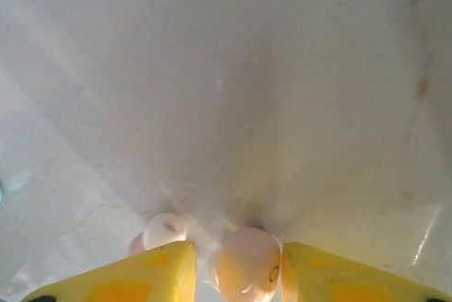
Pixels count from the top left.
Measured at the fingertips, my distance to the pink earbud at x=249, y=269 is 0.7 centimeters.
